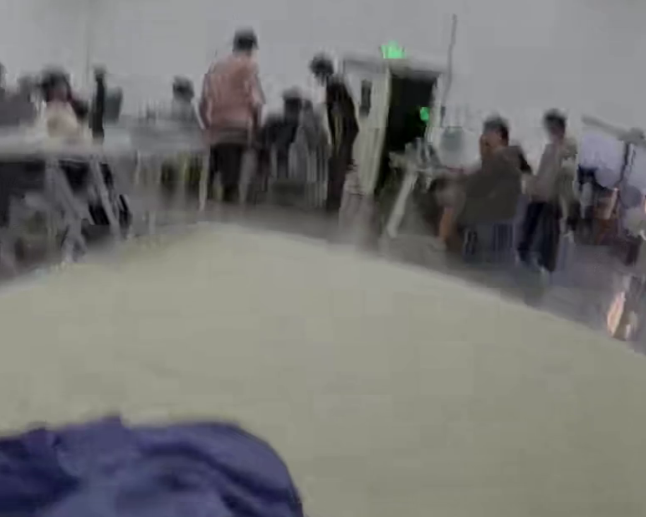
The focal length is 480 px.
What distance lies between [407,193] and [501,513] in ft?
13.636

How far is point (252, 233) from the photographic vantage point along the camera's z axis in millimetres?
1411

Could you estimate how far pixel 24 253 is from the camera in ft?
7.710

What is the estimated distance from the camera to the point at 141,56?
743.7 centimetres

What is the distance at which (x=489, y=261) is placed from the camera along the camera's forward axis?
4.802 m

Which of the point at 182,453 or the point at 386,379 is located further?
the point at 386,379

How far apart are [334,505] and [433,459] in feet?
0.509

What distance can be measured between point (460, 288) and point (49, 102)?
8.711 feet

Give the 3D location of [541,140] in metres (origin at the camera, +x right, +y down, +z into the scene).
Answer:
(3.152, -1.827, 6.537)

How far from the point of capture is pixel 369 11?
6.656 metres

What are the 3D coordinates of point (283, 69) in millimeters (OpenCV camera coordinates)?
(-472, -2918, 7100)

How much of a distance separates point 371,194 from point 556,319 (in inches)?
242.53

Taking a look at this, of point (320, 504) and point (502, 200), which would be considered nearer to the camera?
point (320, 504)

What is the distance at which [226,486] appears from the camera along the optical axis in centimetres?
30.9

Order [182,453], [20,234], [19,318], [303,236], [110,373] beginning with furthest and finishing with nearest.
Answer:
[303,236], [20,234], [19,318], [110,373], [182,453]

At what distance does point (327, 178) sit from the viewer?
17.186 ft

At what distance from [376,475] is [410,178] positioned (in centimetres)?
411.2

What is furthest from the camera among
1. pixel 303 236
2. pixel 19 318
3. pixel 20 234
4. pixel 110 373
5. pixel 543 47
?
pixel 543 47

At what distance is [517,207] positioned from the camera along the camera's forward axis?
4034mm

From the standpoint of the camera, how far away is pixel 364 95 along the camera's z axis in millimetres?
6967

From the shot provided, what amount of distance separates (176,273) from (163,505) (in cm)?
70.6

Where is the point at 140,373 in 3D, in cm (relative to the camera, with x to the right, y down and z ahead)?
(-22.1, 13.5, 53.6)

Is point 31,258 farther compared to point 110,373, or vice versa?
point 31,258
